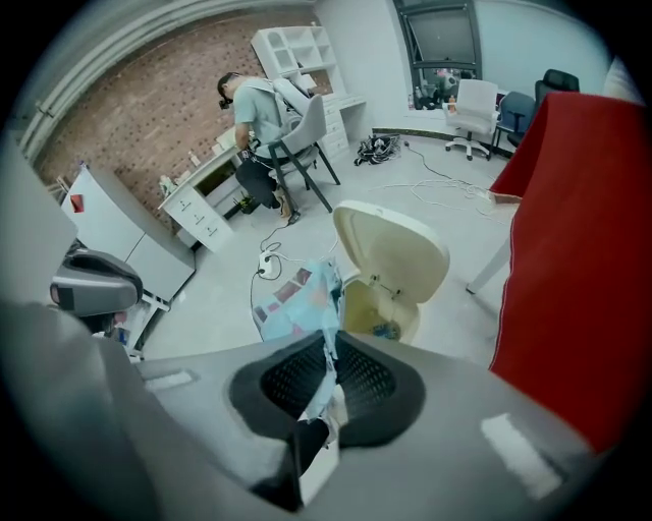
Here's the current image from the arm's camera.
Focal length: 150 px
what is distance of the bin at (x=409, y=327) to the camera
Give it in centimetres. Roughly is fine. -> I'd estimate 30 centimetres.
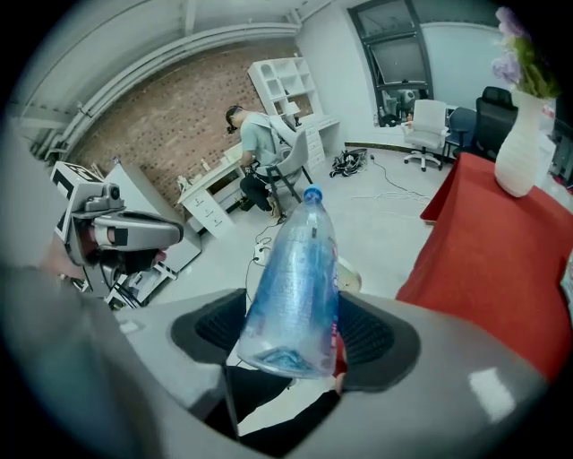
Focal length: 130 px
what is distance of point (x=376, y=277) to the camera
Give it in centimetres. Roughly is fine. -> I'd estimate 78 centimetres.
